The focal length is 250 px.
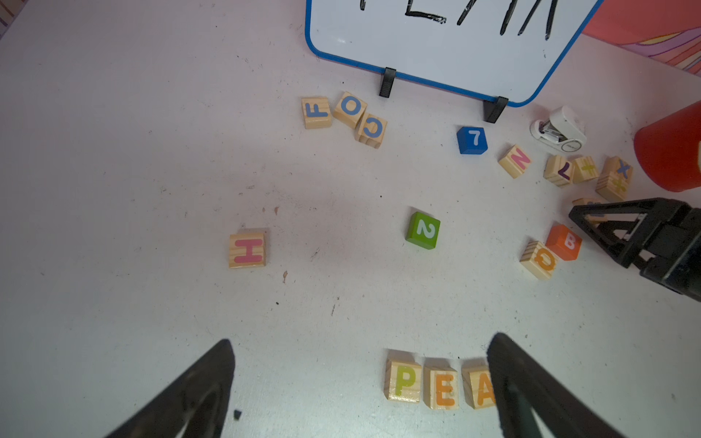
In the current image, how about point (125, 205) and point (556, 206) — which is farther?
point (556, 206)

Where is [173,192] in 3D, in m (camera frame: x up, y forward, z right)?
(0.021, 0.240, -0.174)

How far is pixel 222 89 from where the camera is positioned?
0.277m

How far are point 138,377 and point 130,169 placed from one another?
6.90 inches

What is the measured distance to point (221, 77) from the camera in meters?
0.281

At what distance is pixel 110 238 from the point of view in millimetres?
221

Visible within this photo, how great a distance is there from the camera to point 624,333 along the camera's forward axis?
29.3cm

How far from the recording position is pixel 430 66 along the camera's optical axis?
295 millimetres

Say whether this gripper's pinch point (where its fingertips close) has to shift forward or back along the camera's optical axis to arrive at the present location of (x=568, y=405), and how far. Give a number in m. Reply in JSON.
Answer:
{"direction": "back", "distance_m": 0.033}

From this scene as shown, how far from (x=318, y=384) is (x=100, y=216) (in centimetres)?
24.6

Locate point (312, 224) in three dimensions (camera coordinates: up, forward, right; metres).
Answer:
(-0.009, 0.258, -0.040)

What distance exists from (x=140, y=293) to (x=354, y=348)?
7.78 inches

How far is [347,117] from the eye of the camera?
28.3 cm

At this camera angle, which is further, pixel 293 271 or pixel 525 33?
pixel 525 33

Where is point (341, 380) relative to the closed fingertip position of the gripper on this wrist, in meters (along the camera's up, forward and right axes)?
(-0.093, 0.131, -0.009)

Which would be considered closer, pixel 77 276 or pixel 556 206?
pixel 77 276

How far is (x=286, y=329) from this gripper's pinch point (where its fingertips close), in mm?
154

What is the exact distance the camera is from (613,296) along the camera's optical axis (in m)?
0.303

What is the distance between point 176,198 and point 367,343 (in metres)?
0.229

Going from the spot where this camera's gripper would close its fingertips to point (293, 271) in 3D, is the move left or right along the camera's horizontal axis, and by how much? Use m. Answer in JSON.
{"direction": "left", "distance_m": 0.057}

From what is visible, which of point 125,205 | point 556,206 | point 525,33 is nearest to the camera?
point 125,205

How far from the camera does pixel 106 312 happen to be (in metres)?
0.207

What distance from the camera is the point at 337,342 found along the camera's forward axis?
0.767 feet

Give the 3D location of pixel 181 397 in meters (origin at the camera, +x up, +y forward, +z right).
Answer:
(-0.047, 0.068, -0.047)

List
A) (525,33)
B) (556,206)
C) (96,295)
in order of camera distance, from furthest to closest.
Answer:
(556,206), (525,33), (96,295)

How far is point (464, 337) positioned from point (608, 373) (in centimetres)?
18.0

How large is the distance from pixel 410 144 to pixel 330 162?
10.4cm
